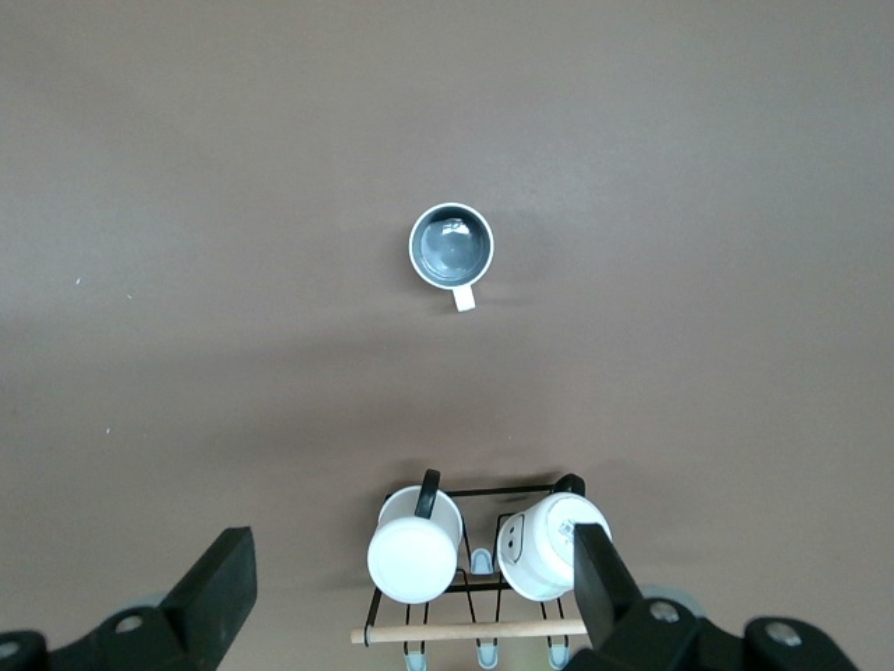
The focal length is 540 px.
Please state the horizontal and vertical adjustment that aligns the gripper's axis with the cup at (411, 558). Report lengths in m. 0.023 m left, 0.191 m down
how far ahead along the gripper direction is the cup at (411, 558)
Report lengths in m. 0.333 m
